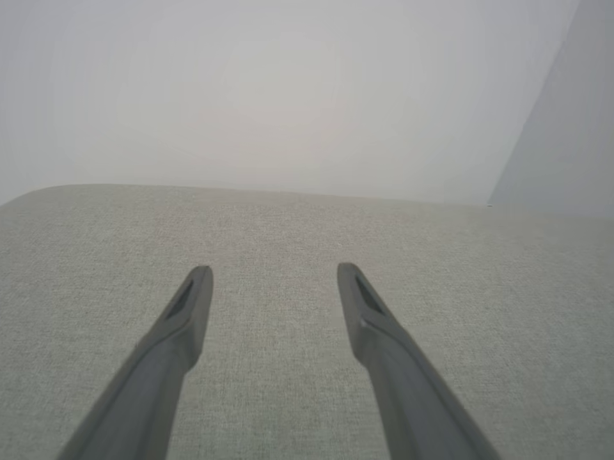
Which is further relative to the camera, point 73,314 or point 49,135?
point 49,135

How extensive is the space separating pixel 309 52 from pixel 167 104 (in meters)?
0.290

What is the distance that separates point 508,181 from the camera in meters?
0.776

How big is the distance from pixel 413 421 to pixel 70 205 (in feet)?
1.558

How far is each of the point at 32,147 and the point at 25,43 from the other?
0.199 m

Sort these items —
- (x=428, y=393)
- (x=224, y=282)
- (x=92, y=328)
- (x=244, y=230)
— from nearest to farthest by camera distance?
1. (x=428, y=393)
2. (x=92, y=328)
3. (x=224, y=282)
4. (x=244, y=230)

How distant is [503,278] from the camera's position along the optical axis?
0.338 metres

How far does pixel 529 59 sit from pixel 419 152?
0.266 m

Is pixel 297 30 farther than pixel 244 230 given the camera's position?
Yes

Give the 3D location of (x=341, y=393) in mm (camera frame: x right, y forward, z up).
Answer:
(23, 215, -110)

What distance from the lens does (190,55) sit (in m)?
0.541

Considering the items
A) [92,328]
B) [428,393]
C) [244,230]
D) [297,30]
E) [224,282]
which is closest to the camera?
[428,393]

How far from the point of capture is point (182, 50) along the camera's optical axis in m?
0.533

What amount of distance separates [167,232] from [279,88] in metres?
0.392

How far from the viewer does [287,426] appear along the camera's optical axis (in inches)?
7.63

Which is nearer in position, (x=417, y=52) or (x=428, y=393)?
(x=428, y=393)

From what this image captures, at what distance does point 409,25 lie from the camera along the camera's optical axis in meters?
0.565

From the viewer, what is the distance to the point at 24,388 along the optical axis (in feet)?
0.605

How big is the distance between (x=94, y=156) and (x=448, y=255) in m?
0.676

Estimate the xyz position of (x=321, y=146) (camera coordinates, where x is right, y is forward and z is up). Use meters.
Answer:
(0.030, 0.668, 0.181)

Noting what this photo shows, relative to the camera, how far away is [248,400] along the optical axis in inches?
7.93

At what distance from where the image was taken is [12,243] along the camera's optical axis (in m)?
0.307

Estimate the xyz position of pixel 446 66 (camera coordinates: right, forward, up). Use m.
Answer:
(0.271, 0.614, 0.320)
